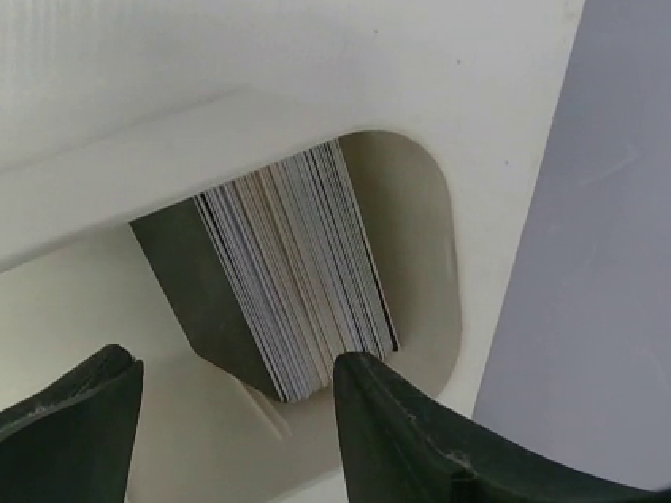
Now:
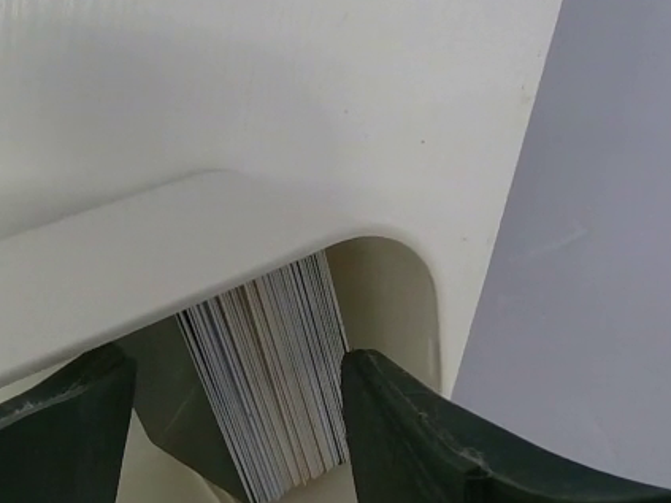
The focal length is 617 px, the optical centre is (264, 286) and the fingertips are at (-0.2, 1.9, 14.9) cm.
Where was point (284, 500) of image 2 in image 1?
[313, 398]
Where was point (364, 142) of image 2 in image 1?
[397, 64]
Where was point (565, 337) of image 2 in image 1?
[617, 265]
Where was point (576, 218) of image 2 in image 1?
[629, 141]
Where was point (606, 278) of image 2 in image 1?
[661, 203]
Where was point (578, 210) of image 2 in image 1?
[631, 133]
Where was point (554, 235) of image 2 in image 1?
[606, 160]
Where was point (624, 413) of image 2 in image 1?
out of view
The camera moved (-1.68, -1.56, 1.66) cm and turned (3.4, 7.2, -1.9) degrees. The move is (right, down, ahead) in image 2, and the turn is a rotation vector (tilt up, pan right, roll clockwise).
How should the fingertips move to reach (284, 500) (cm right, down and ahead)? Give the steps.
Same point in image 1: (313, 398)
Lens distortion: small
Corrected for the turn = (313, 398) rotated by (-3.4, -7.2, 1.9) degrees = (231, 436)
Disparity in y = 436 - 500 = -64 px
Pixels from centre = 436 - 286 = 150 px
Depth = (focal length * move down - pixels from centre * move ahead) / disparity = (617 * (-1.56) - 150 * 1.66) / (-64) = (-962.52 - 249) / (-64) = -1211.52 / (-64) = 18.9 cm
Right of the camera = (x - centre x) * depth / focal length = (284 - 264) * 18.9 / 617 = 0.6 cm
Down from the camera = (y - centre y) * depth / focal length = (500 - 286) * 18.9 / 617 = 6.6 cm
From the fingertips = (right, down, depth) - fingertips = (0.6, 6.6, 18.9) - (-0.2, 1.9, 14.9) = (0.8, 4.7, 4.0) cm
Between the fingers? no
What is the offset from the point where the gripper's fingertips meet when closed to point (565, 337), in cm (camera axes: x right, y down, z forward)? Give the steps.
Same point in image 1: (617, 265)
Lens distortion: small
Corrected for the turn = (617, 265) rotated by (-3.4, -7.2, 1.9) degrees = (520, 312)
Disparity in x = 520 - 565 = -45 px
Pixels from centre = 520 - 264 = 256 px
Depth = (focal length * move right - pixels from centre * move ahead) / disparity = (617 * (-1.68) - 256 * 1.66) / (-45) = (-1036.56 - 424.96) / (-45) = -1461.52 / (-45) = 32.5 cm
Right of the camera = (x - centre x) * depth / focal length = (565 - 264) * 32.5 / 617 = 15.9 cm
Down from the camera = (y - centre y) * depth / focal length = (337 - 286) * 32.5 / 617 = 2.7 cm
From the fingertips = (right, down, depth) - fingertips = (15.9, 2.7, 32.5) - (-0.2, 1.9, 14.9) = (16.1, 0.8, 17.6) cm
Between the fingers? no
